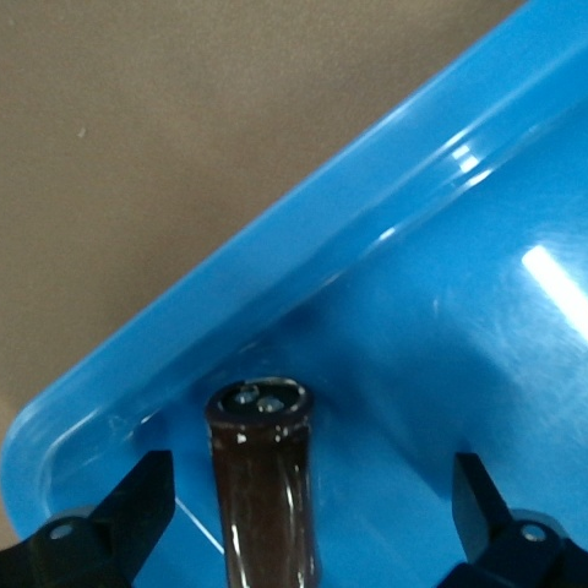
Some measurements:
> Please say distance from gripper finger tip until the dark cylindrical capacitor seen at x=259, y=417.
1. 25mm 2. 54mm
2
